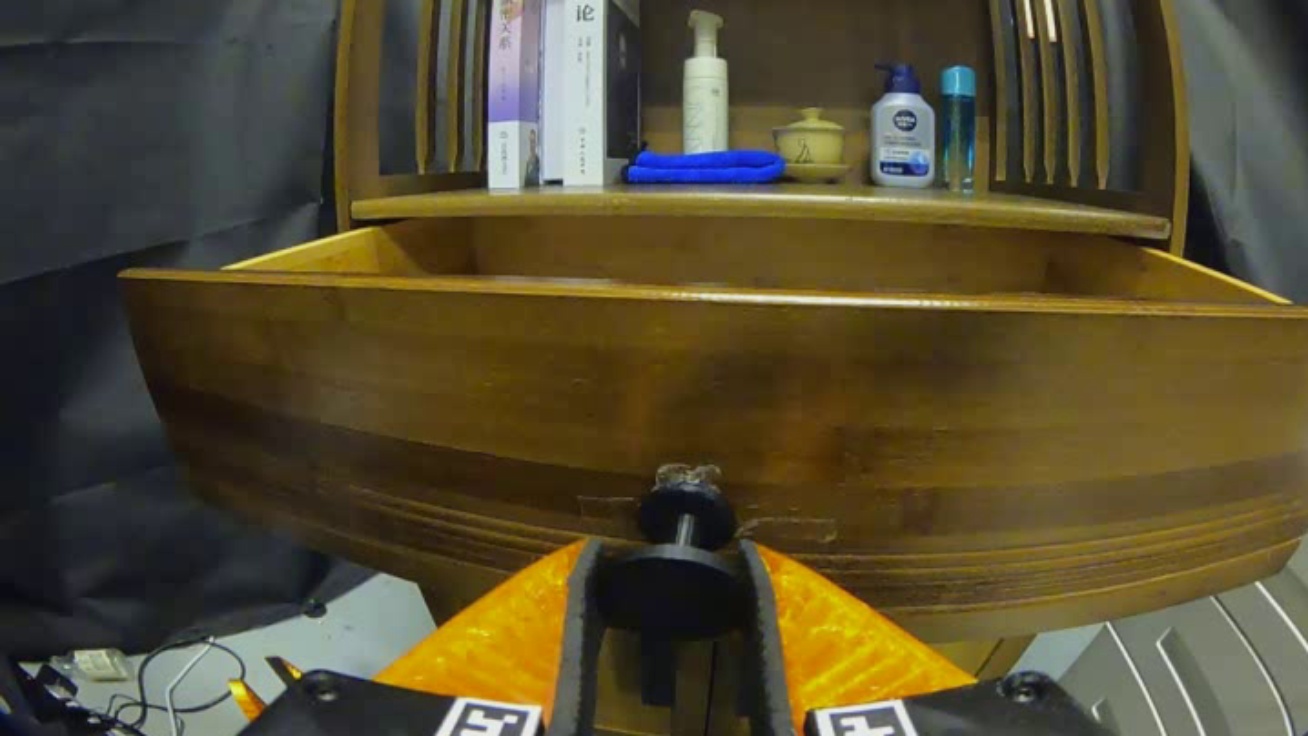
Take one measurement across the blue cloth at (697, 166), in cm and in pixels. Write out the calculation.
Physical size ≈ 13.0 cm
Opposite edges: (629, 166), (782, 166)
Size in pixels = 782 - 629 = 153 px
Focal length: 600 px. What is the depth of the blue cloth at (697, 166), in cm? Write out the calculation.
Depth = focal length · physical size / size in pixels = 600 · 13.0 / 153 = 51.0 cm
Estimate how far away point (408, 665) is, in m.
0.078
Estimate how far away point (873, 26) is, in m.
0.571
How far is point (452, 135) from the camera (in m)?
0.476
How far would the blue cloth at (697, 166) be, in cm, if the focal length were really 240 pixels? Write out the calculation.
Depth = focal length · physical size / size in pixels = 240 · 13.0 / 153 = 20.4 cm
